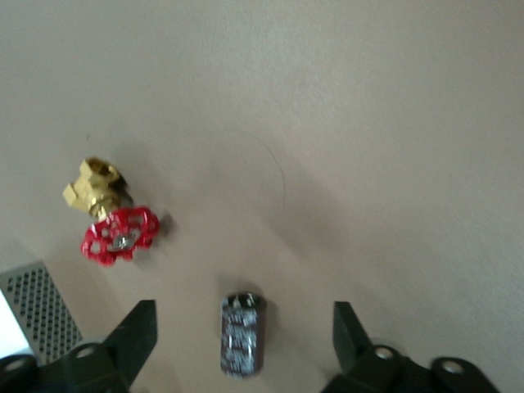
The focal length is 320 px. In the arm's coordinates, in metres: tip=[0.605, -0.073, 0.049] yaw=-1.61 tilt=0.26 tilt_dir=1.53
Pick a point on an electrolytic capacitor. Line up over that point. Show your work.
Electrolytic capacitor: pixel (242, 309)
Where the gripper would land: (270, 283)
Gap right in the image ≈ -0.013 m
Gap up in the image ≈ -0.010 m
Image right, in the arm's axes = (cos(yaw), sin(yaw)) = (cos(-1.61), sin(-1.61)) = (-0.039, -0.999)
Image up, in the arm's axes = (-sin(yaw), cos(yaw)) = (0.999, -0.039)
Move = gap right × image right + gap up × image up = -0.013 × (-0.039, -0.999) + (-0.010) × (0.999, -0.039) = (-0.009, 0.013) m
Target = tip + move = (0.605, -0.073) + (-0.009, 0.013) = (0.596, -0.060) m
Distance to move = √((-0.009)² + 0.013²) = 0.016 m
Already lined up (within 0.02 m)? 0.016 < 0.02, so yes
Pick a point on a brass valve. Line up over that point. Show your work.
Brass valve: pixel (93, 194)
Where the gripper would land: (270, 283)
Gap right in the image ≈ -0.120 m
Gap up in the image ≈ 0.063 m
Image right, in the arm's axes = (cos(yaw), sin(yaw)) = (cos(-1.61), sin(-1.61)) = (-0.039, -0.999)
Image up, in the arm's axes = (-sin(yaw), cos(yaw)) = (0.999, -0.039)
Move = gap right × image right + gap up × image up = -0.120 × (-0.039, -0.999) + 0.063 × (0.999, -0.039) = (0.068, 0.117) m
Target = tip + move = (0.605, -0.073) + (0.068, 0.117) = (0.673, 0.044) m
Distance to move = √(0.068² + 0.117²) = 0.135 m
Already lined up (within 0.02 m)? 0.135 ≥ 0.02, so no
